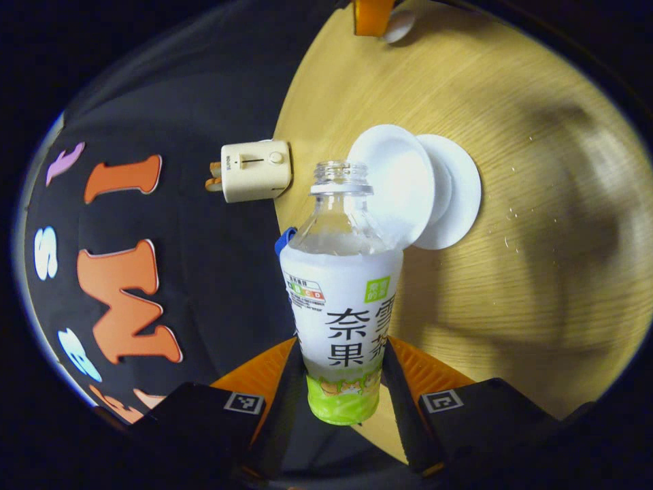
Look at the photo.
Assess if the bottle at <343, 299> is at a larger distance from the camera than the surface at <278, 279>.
No.

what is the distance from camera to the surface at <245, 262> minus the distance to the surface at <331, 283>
~0.497 meters.

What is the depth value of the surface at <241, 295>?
~0.540 meters.

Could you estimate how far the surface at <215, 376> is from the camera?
~0.430 meters.

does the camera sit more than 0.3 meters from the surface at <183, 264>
Yes.

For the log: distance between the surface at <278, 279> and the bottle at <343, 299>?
~0.550 meters.

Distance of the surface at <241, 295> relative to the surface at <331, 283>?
~0.534 meters.

